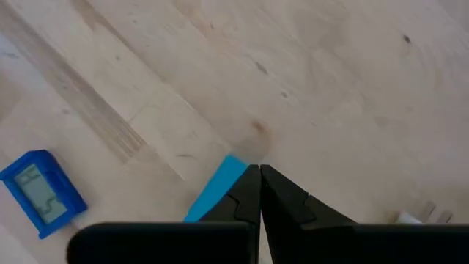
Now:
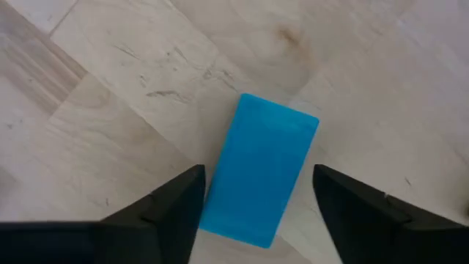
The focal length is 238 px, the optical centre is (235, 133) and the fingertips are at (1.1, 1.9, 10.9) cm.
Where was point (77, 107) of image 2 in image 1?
[138, 161]
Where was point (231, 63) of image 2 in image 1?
[223, 140]
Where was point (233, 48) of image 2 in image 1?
[225, 131]
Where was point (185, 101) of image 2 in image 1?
[196, 160]
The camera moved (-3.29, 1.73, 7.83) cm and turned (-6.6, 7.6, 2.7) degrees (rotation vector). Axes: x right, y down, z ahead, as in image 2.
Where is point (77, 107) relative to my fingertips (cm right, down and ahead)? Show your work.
Match in image 1: (138, 161)
Lens distortion: small
With the camera's turn undone = (138, 161) rotated by (6.6, -7.6, -2.7) degrees = (101, 140)
Disparity in y = 140 - 107 = 33 px
Pixels from centre = 140 - 133 = 7 px
Depth = (focal length * move down - pixels from centre * move ahead) / disparity = (238 * 1.73 - 7 * 7.83) / 33 = (411.74 - 54.81) / 33 = 356.93 / 33 = 10.8 cm
Right of the camera = (x - centre x) * depth / focal length = (77 - 235) * 10.8 / 238 = -7.2 cm
Down from the camera = (y - centre y) * depth / focal length = (107 - 133) * 10.8 / 238 = -1.2 cm
From the fingertips = (right, down, depth) - fingertips = (-7.2, -1.2, 10.8) - (1.1, 1.9, 10.9) = (-8.3, -3.1, -0.1) cm
Is that point where the fingertips would close? no
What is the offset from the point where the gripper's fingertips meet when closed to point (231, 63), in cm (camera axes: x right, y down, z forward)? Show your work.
Match in image 1: (223, 140)
Lens distortion: small
With the camera's turn undone = (223, 140) rotated by (6.6, -7.6, -2.7) degrees = (191, 114)
Disparity in y = 114 - 63 = 51 px
Pixels from centre = 114 - 133 = -19 px
Depth = (focal length * move down - pixels from centre * move ahead) / disparity = (238 * 1.73 - (-19) * 7.83) / 51 = (411.74 - (-148.77)) / 51 = 560.51 / 51 = 11.0 cm
Right of the camera = (x - centre x) * depth / focal length = (231 - 235) * 11.0 / 238 = -0.2 cm
Down from the camera = (y - centre y) * depth / focal length = (63 - 133) * 11.0 / 238 = -3.2 cm
From the fingertips = (right, down, depth) - fingertips = (-0.2, -3.2, 11.0) - (1.1, 1.9, 10.9) = (-1.3, -5.1, 0.1) cm
Is that point where the fingertips would close? no
